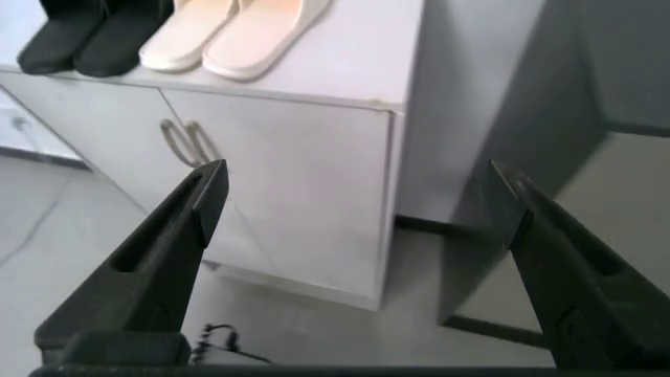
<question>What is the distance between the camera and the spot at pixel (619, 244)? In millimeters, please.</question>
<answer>410 mm</answer>
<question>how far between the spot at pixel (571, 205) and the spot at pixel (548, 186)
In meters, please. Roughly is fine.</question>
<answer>0.03 m</answer>
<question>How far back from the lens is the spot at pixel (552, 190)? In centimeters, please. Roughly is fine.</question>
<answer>37 cm</answer>
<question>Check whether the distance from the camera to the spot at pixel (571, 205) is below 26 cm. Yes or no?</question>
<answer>No</answer>
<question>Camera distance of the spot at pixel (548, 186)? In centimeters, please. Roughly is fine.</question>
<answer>38 cm</answer>
